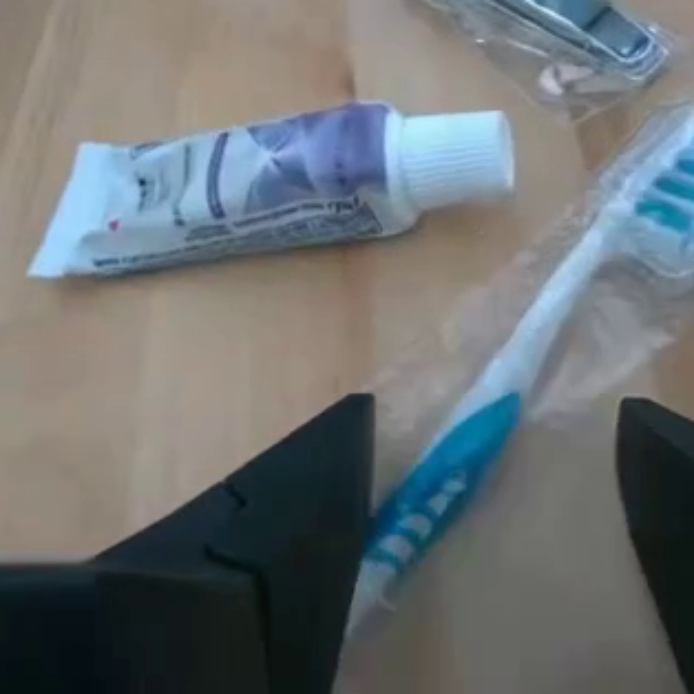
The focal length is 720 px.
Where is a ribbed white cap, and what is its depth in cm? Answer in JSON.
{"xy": [456, 144], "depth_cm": 12.7}
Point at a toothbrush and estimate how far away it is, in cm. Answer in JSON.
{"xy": [681, 200], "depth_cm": 11.9}
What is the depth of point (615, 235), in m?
0.119
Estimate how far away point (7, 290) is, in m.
0.155
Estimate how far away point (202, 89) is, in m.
0.179
